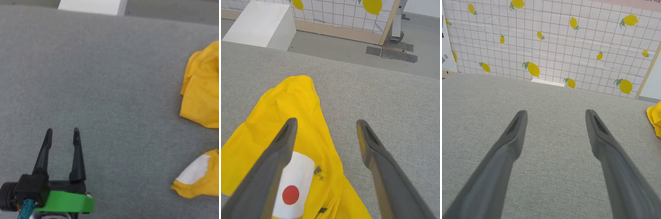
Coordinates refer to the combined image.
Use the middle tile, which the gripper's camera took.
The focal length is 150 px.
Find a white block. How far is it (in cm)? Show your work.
Pixel: (260, 24)
Edge pixels: (236, 19), (295, 29)
Span in pixels = sqrt((295 - 236)**2 + (29 - 19)**2) = 60 px
True span ~ 28.5 cm
Distance = focal length * true span / span in pixels = 150 * 28.5 / 60 = 71.2 cm
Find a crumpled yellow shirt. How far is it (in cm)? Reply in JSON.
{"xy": [279, 106], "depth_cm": 22.2}
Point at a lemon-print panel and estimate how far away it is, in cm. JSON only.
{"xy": [339, 12], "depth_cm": 66.4}
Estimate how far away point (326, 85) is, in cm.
28.0
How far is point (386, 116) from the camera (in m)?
0.250
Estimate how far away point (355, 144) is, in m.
0.230
